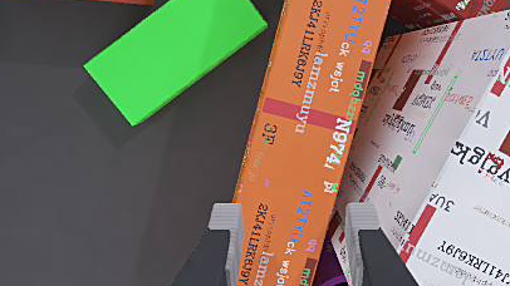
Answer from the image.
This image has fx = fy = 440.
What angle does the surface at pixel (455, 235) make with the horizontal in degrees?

0

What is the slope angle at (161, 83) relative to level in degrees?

0

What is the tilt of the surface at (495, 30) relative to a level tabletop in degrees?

90

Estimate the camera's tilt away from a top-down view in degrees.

10

